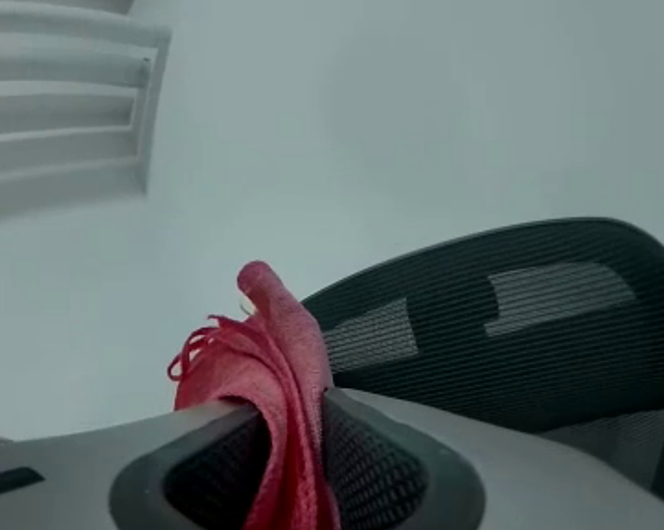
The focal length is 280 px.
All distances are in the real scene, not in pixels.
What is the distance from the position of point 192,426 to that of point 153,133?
48.76 inches

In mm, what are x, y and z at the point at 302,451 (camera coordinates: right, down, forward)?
(-10, 70, 93)

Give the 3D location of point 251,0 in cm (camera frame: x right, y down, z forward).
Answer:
(-19.8, -69.6, 53.7)

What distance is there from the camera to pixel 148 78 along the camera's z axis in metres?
0.86

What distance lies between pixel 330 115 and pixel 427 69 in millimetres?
211

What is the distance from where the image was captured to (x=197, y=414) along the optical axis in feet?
0.25

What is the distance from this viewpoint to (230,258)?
821 millimetres

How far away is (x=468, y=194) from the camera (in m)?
0.44

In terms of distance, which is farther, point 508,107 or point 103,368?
point 103,368

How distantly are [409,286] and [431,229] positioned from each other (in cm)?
31.4

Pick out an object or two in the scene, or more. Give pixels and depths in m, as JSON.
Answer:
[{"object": "red cloth", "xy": [280, 431], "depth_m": 0.093}]

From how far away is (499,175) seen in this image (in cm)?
40.4

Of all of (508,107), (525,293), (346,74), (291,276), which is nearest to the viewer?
(525,293)

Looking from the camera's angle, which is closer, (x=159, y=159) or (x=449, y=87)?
(x=449, y=87)

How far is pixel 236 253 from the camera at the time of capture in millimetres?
800

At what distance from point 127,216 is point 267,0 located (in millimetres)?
992

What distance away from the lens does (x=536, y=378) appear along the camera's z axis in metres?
0.18

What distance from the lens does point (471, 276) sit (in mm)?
195
